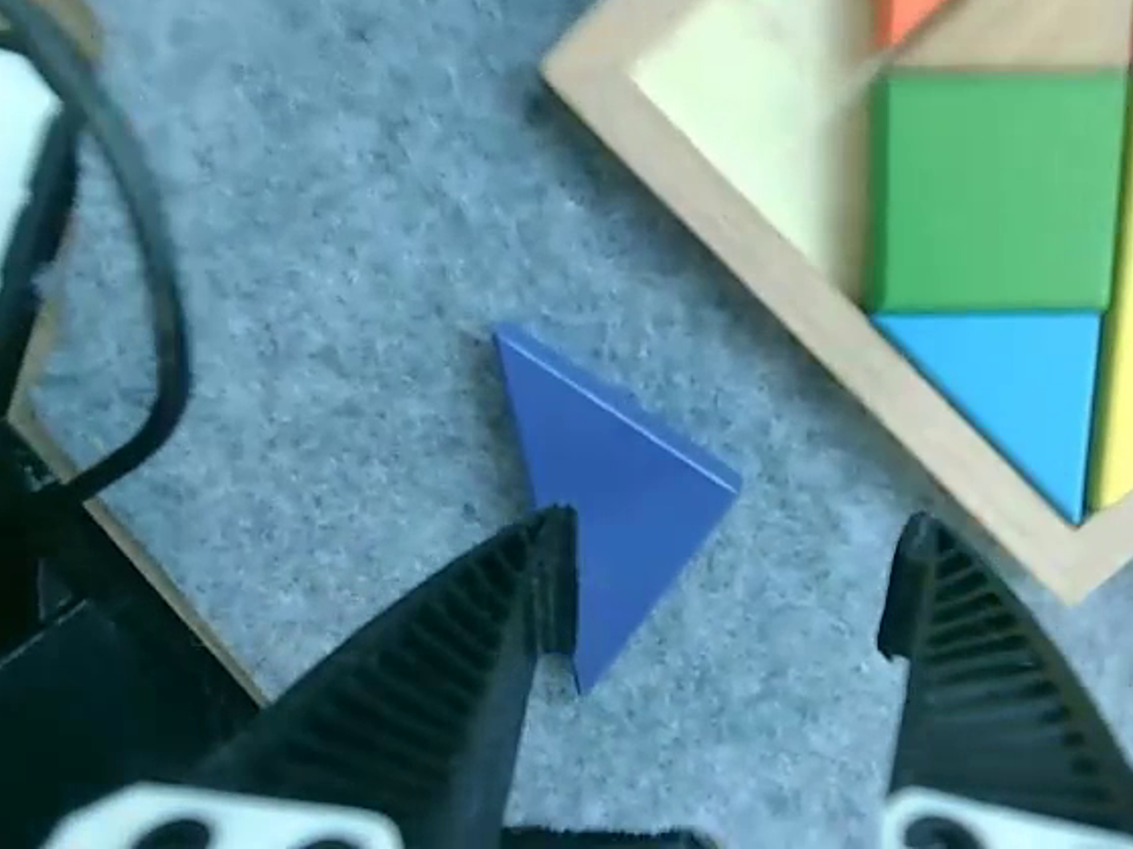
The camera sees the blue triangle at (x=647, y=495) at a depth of 6 inches.
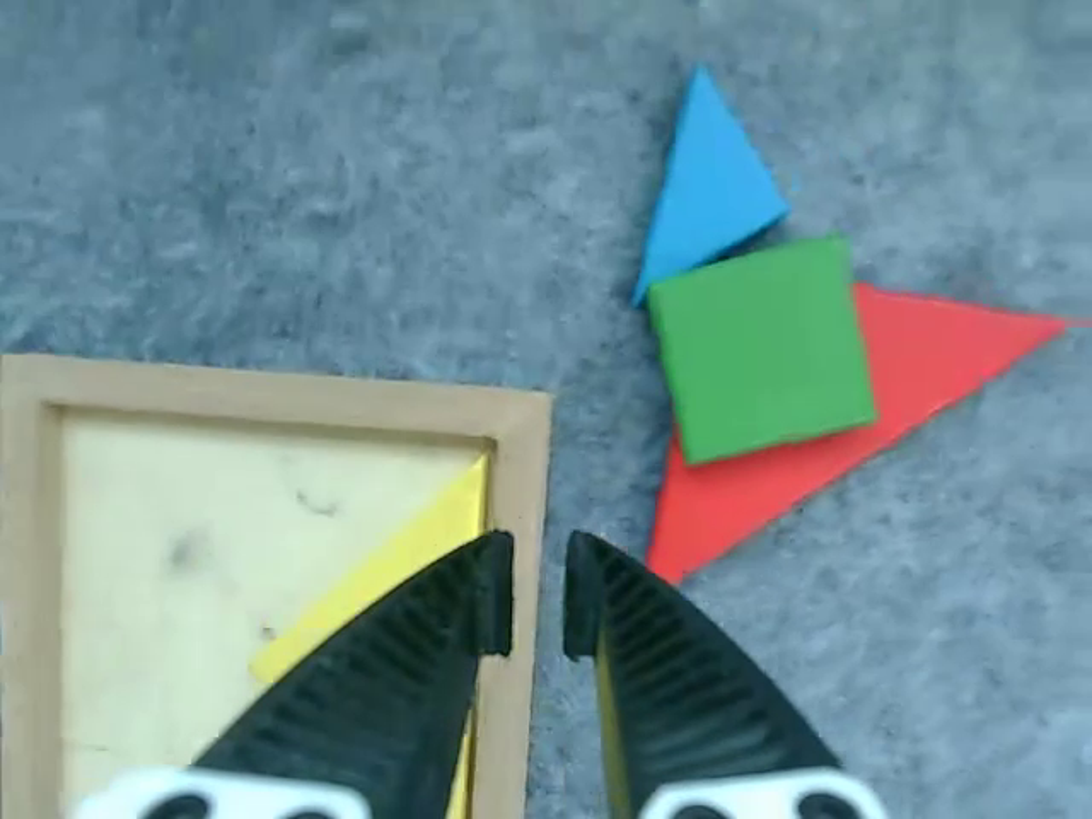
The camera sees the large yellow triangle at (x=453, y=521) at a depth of 6 inches.
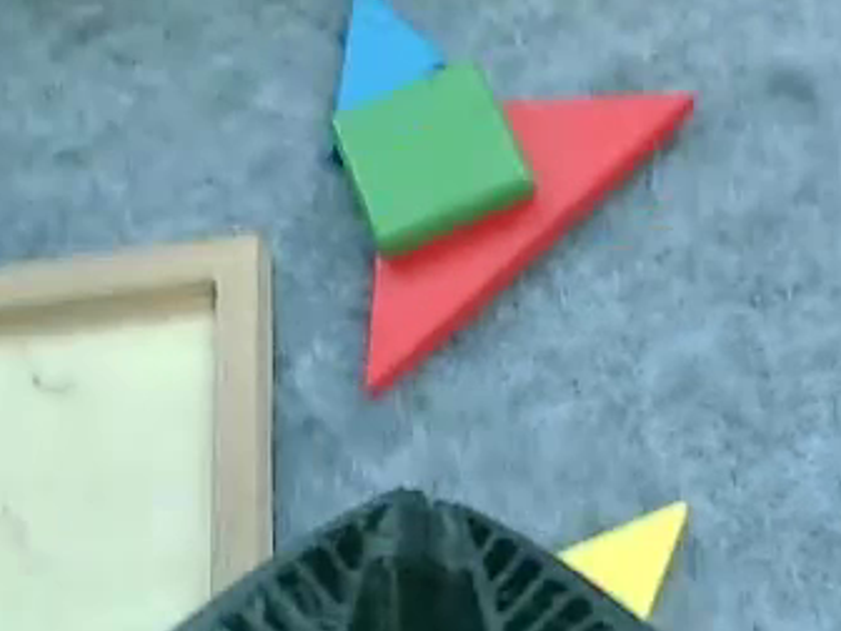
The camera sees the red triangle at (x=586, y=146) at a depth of 9 inches.
